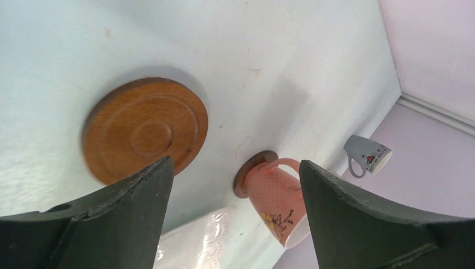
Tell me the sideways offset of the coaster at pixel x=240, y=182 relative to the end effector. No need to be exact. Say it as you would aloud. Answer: right by five millimetres
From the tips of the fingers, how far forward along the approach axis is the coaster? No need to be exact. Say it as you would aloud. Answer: ninety millimetres
